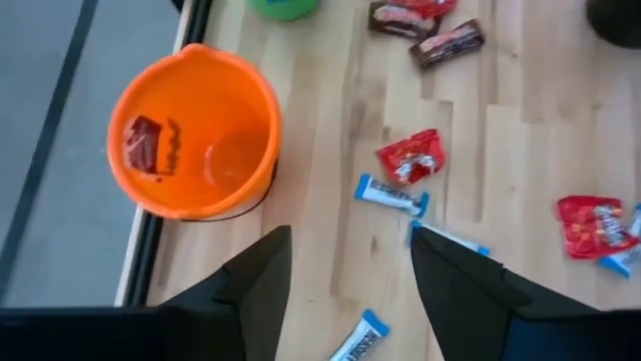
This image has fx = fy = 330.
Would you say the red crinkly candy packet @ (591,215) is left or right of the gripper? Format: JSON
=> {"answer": "right"}
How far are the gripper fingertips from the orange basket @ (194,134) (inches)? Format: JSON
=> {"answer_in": 13.8}
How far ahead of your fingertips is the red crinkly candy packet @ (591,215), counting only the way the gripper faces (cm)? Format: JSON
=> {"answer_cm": 23.5}
